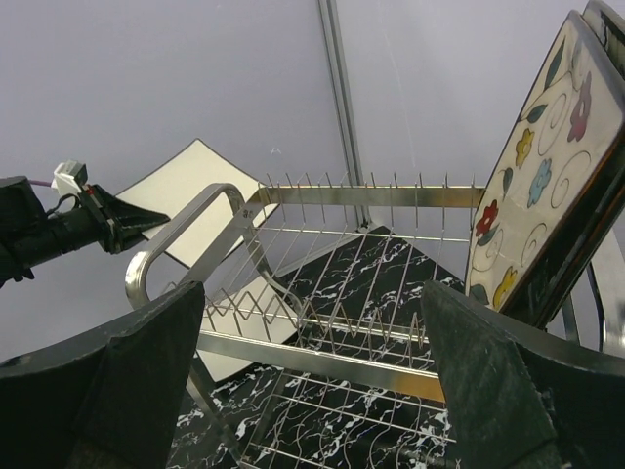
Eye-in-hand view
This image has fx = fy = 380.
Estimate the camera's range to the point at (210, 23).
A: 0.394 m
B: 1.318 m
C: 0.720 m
C
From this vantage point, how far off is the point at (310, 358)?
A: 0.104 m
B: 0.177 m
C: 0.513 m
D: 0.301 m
D
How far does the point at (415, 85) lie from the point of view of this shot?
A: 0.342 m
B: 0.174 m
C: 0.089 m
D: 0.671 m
D
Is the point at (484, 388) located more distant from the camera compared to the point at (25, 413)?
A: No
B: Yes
B
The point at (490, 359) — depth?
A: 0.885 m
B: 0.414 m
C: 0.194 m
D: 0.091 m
D
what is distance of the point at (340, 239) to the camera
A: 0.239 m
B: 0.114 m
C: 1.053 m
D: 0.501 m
C
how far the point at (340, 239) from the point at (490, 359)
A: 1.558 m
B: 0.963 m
B
